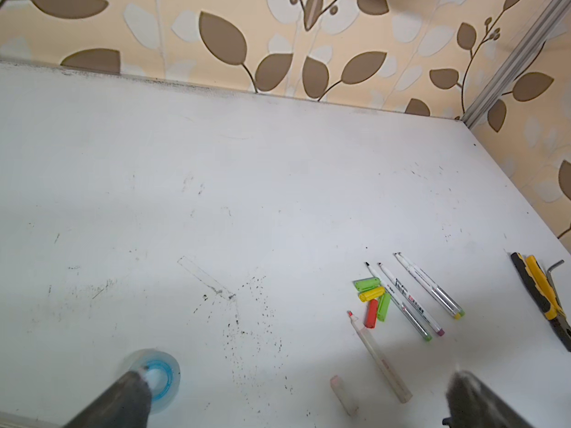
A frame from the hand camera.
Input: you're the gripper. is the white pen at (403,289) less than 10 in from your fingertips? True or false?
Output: False
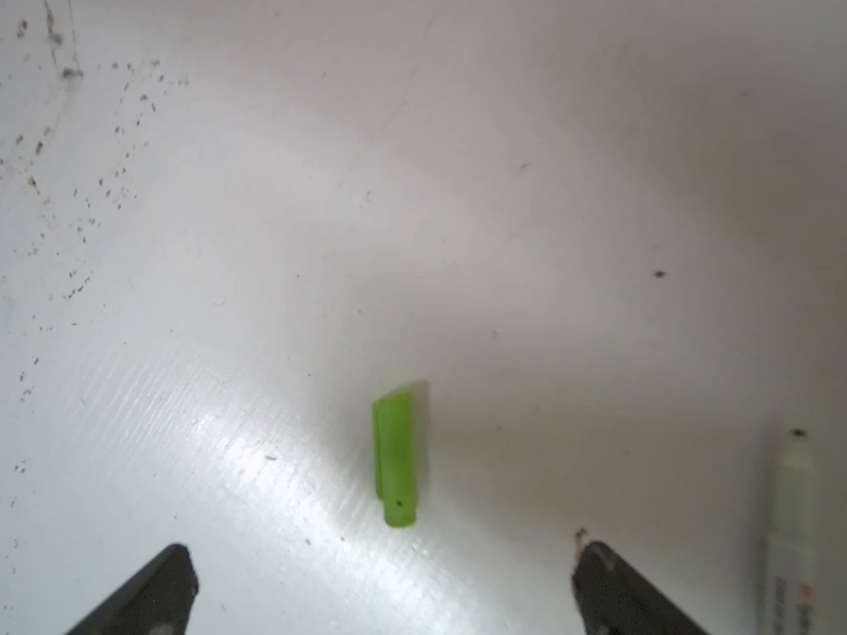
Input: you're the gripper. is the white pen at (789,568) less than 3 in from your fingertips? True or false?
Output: False
